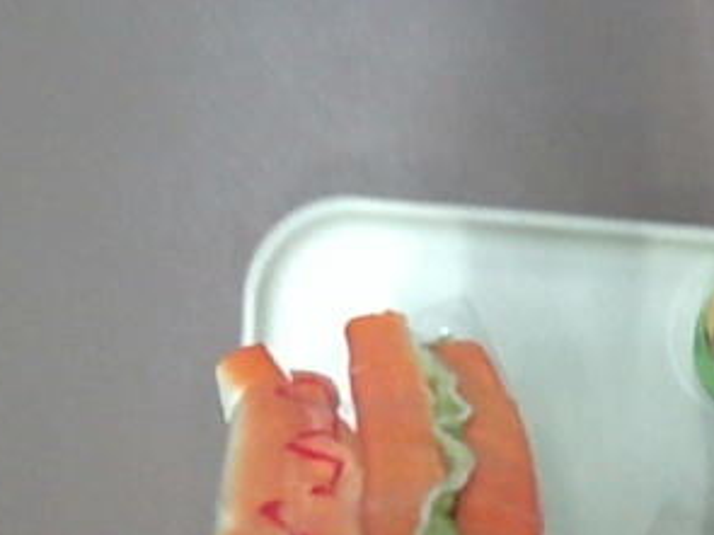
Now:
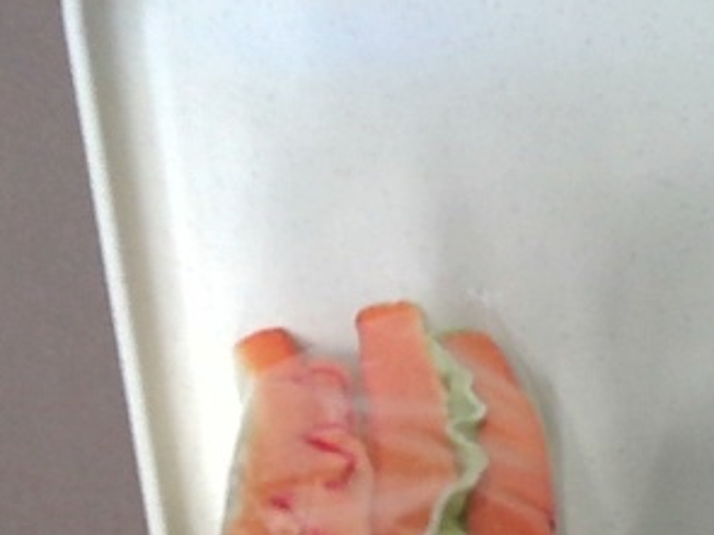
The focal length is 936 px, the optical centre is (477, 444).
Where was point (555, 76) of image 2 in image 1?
[508, 361]
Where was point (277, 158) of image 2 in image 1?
[344, 379]
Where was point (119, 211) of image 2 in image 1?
hidden
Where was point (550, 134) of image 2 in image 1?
hidden
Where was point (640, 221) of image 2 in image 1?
[544, 446]
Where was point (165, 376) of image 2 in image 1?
hidden
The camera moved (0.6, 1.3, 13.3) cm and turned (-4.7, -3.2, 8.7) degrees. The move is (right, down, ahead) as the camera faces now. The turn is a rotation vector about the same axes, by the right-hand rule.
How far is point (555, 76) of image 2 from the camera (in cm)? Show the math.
Match in image 1: (508, 361)
Lens distortion: small
Corrected for the turn = (508, 361) rotated by (4.7, 3.2, -8.7) degrees = (542, 275)
Disparity in y = 275 - 76 = 199 px
Pixels from centre = 275 - 444 = -169 px
Depth = (focal length × move down - pixels from centre × move ahead) / disparity = (936 × 1.3 - (-169) × 13.3) / 199 = (1216.8 - (-2247.7)) / 199 = 3464.5 / 199 = 17.4 cm
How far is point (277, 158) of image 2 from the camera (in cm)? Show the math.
Match in image 1: (344, 379)
Lens distortion: small
Corrected for the turn = (344, 379) rotated by (4.7, 3.2, -8.7) degrees = (382, 319)
Disparity in y = 319 - 158 = 161 px
Pixels from centre = 319 - 444 = -125 px
Depth = (focal length × move down - pixels from centre × move ahead) / disparity = (936 × 1.3 - (-125) × 13.3) / 161 = (1216.8 - (-1662.5)) / 161 = 2879.3 / 161 = 17.9 cm
